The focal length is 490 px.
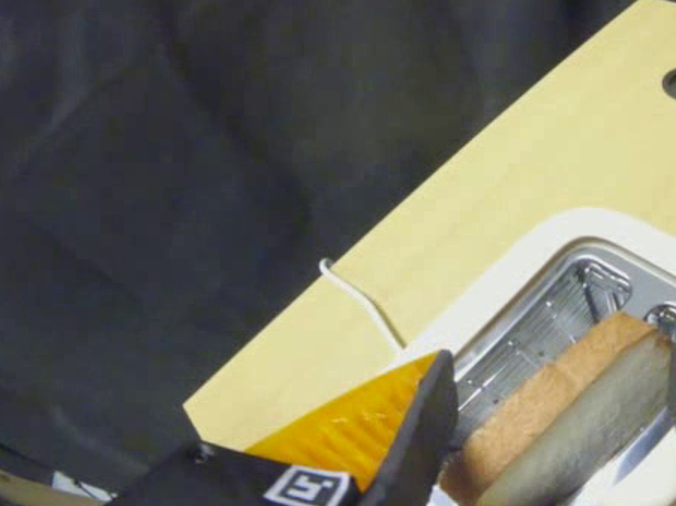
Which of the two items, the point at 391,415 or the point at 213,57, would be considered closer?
the point at 391,415

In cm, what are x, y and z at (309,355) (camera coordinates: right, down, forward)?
(-3.1, 10.1, 42.6)

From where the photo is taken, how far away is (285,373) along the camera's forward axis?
1.406 feet

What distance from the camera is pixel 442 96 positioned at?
64.2cm

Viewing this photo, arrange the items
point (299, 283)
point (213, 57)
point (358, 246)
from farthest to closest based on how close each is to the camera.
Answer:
point (299, 283)
point (213, 57)
point (358, 246)

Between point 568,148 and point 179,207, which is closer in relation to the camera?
point 568,148

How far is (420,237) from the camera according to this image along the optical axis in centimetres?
44.2

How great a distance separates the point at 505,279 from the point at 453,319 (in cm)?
2.9

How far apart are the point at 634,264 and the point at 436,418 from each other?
0.341 feet

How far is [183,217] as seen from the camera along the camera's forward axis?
0.66 m

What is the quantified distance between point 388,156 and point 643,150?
0.39 meters

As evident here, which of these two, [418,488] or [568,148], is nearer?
[418,488]

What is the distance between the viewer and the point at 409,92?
62.6 cm

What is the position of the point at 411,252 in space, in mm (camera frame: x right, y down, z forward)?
(65, -1, 438)

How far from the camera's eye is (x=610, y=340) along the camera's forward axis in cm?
12.1

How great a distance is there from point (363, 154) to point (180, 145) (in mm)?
257

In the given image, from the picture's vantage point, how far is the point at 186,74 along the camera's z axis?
21.24 inches

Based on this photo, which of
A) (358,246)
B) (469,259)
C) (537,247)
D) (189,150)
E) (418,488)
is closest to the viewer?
(418,488)

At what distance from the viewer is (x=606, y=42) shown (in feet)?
1.50

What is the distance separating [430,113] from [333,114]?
142mm

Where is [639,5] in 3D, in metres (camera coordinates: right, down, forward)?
(0.363, -0.371, 0.467)

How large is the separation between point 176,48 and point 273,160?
21.5 cm

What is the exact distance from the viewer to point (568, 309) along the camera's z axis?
0.616 ft
